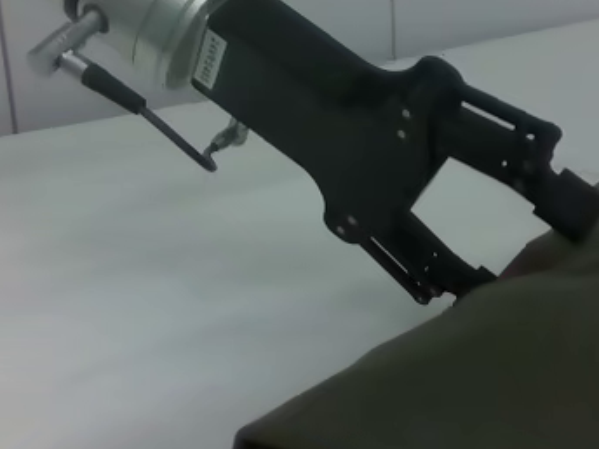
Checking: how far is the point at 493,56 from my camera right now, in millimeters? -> 1046 mm, roughly.
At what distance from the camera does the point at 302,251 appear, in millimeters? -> It's 542 mm away.
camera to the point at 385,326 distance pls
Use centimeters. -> Looks like 44.9 cm.
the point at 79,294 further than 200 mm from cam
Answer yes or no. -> yes
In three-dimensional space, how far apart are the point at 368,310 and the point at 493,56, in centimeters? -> Close to 63.6 cm.
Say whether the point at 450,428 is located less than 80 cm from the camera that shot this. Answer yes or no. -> yes
